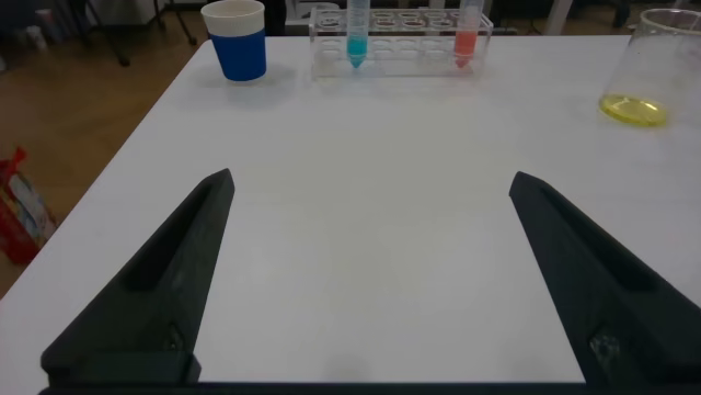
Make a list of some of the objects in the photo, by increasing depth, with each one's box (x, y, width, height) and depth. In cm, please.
glass beaker: [599, 9, 102, 117], 35.7 cm
blue and white paper cup: [202, 0, 64, 82], 42.4 cm
clear plastic test tube: [455, 0, 29, 68], 44.9 cm
clear plastic test tube: [347, 0, 23, 69], 46.4 cm
clear plastic tube rack: [310, 9, 183, 69], 57.9 cm
red bag: [0, 148, 56, 118], 103.4 cm

